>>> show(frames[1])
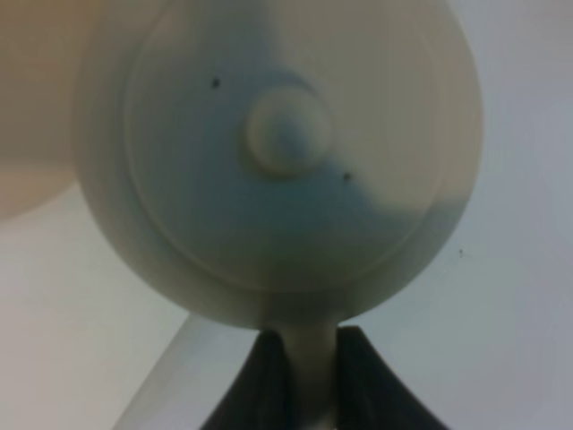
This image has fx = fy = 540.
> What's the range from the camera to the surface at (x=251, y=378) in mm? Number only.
95
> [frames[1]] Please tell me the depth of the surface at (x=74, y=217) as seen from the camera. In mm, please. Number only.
247
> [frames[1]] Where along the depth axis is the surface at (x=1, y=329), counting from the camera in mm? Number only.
278
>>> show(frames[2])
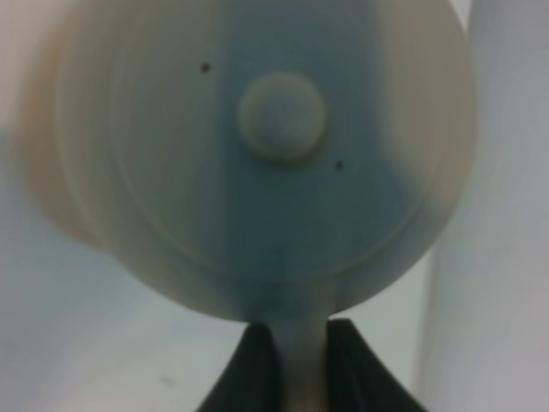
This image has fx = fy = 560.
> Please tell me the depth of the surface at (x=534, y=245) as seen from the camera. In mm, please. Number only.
394
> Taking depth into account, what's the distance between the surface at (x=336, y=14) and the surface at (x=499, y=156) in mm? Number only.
242
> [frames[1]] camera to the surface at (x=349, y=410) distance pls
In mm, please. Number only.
96
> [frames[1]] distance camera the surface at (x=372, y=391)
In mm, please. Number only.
88
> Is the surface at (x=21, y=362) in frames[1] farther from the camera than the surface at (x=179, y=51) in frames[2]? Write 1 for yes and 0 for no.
1
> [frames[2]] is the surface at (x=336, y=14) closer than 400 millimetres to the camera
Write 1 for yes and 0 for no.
1
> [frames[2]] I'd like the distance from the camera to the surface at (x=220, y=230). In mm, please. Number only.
167
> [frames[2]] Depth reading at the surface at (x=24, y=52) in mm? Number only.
189
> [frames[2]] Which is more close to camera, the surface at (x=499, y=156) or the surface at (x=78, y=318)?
surface at (x=78, y=318)
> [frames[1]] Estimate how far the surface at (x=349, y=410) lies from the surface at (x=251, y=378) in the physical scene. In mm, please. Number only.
18
